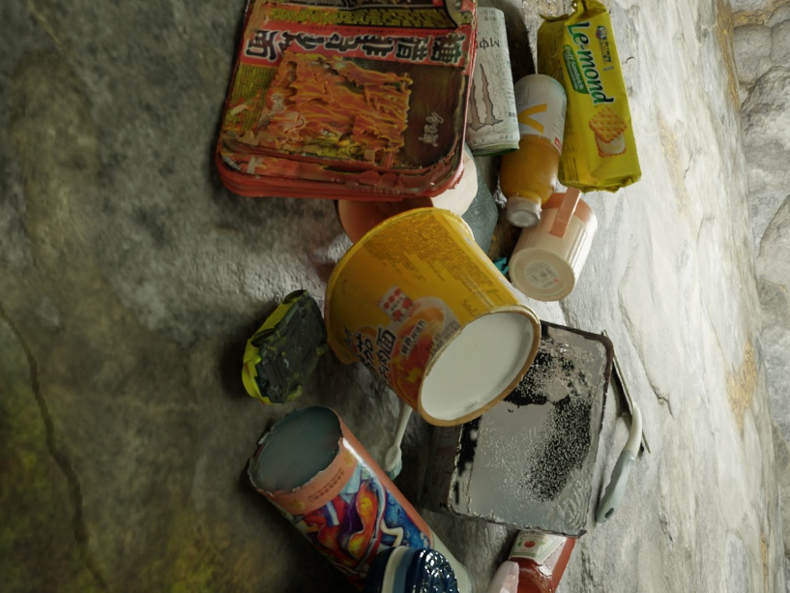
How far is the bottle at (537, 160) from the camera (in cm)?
100.7
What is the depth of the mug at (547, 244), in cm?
100.3
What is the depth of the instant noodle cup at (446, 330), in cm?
65.2
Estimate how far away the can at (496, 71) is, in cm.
92.1
